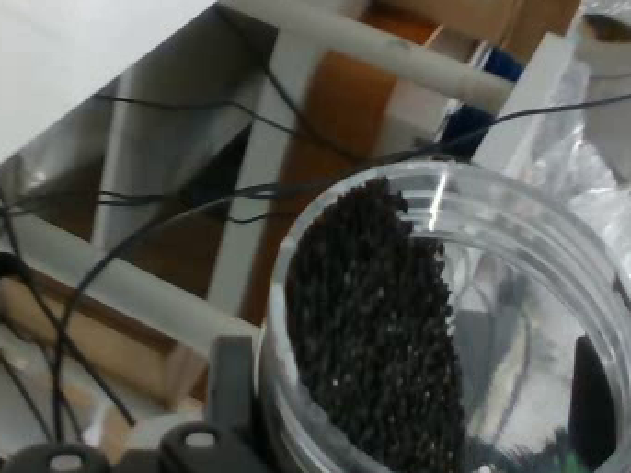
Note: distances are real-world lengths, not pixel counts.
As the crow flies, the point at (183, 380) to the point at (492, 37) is 0.79 meters.
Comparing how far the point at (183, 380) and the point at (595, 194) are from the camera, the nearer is the point at (183, 380).
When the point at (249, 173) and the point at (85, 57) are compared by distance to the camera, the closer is the point at (85, 57).
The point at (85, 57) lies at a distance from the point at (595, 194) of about 1.77 meters.
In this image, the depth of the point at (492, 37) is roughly 1.45 meters.
